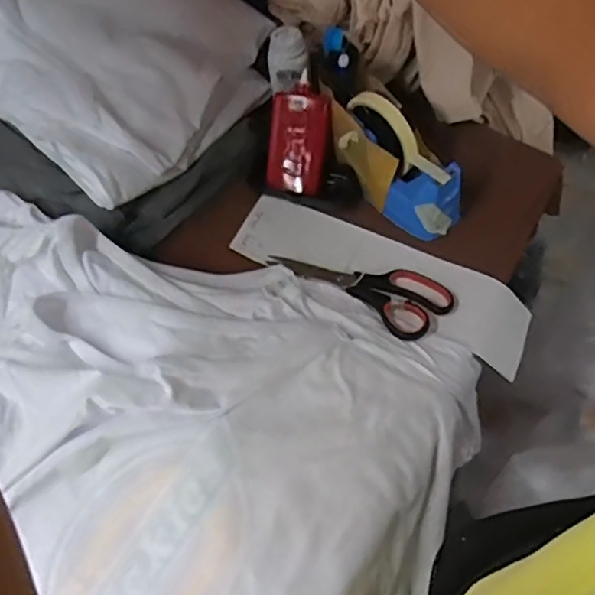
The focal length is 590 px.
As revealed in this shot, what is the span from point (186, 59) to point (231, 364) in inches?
12.95

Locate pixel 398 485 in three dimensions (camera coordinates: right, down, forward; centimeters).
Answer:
(8.3, 15.5, 48.7)

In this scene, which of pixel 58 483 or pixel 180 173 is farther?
pixel 180 173

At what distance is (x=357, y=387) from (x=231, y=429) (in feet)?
0.372

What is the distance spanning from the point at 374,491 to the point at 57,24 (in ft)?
1.882

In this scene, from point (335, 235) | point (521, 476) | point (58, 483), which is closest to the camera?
point (58, 483)

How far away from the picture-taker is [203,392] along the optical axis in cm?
49.4

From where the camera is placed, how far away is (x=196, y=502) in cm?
47.2

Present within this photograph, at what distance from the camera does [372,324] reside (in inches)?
21.58

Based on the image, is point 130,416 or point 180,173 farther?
point 180,173

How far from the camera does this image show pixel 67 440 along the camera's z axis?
1.537 ft

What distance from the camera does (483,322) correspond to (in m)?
0.574

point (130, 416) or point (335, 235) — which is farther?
point (335, 235)

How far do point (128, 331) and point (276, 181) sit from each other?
0.224 metres

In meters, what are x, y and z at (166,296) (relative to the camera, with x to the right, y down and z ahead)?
(-0.123, -0.001, 0.551)

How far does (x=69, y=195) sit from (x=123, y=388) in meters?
0.222

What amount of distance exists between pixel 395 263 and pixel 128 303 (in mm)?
262

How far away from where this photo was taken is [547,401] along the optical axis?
0.834 meters

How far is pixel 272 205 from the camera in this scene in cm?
62.9

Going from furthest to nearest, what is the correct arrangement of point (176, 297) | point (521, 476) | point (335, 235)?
point (521, 476), point (335, 235), point (176, 297)

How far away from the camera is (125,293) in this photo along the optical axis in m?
0.544

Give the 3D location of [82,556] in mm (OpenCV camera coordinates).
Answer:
(-167, 201, 459)

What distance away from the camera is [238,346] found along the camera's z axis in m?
0.516
